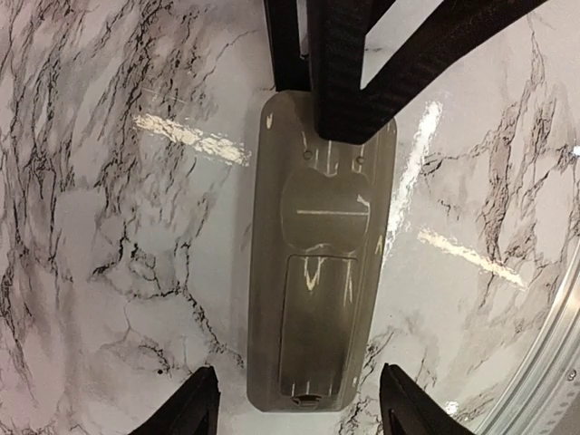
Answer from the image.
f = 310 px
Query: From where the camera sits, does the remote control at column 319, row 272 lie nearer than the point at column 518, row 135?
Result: yes
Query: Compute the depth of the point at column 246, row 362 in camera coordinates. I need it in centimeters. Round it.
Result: 12 centimeters
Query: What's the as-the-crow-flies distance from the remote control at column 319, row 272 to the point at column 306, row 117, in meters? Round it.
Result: 0.05 meters
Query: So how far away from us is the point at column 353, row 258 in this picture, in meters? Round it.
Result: 0.10 meters
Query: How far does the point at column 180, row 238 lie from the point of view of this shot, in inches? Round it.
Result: 5 inches
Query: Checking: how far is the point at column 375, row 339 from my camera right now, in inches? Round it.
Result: 5 inches
